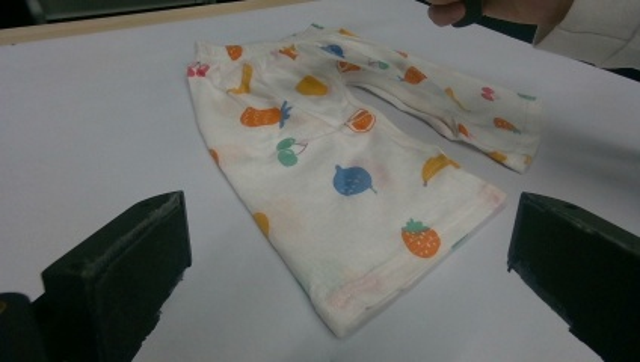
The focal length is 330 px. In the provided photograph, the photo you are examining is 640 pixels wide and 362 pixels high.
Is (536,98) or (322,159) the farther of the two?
(536,98)

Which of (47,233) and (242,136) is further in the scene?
(242,136)

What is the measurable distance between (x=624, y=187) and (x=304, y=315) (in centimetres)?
28.6

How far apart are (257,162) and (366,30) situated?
0.32m

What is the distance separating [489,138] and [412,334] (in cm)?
20.1

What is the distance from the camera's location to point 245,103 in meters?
0.27

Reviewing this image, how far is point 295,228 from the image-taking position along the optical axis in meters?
0.19

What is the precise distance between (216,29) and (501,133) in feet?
1.08

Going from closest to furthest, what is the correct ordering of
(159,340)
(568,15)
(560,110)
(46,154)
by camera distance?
(159,340)
(46,154)
(568,15)
(560,110)

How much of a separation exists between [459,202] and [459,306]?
0.251 ft

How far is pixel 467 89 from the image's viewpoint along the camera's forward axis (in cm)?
35.7

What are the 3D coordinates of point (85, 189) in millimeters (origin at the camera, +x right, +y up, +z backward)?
(-135, -5, -187)

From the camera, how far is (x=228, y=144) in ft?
0.76

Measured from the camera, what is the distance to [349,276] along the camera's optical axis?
16.7cm

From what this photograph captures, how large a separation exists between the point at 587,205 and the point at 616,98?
10.23 inches

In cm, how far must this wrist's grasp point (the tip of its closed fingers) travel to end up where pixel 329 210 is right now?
8.7

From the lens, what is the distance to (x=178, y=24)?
0.38 m

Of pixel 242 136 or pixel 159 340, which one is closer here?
pixel 159 340

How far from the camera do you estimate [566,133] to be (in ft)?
1.04

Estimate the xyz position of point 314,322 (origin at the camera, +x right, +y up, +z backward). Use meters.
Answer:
(-0.002, -0.065, -0.150)

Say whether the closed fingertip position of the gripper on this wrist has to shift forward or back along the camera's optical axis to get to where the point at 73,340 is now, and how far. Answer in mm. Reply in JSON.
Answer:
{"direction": "back", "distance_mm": 59}

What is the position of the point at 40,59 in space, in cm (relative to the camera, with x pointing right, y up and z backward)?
(-24.1, 10.5, -28.0)

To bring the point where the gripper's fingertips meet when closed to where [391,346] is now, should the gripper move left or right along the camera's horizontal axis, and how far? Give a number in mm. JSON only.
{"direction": "right", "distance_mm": 22}

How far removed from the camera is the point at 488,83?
0.38 m

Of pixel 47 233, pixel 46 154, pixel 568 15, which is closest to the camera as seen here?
pixel 47 233

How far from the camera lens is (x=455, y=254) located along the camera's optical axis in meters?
0.19

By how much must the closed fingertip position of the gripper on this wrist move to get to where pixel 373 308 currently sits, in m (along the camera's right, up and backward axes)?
(0.016, -0.055, -0.045)
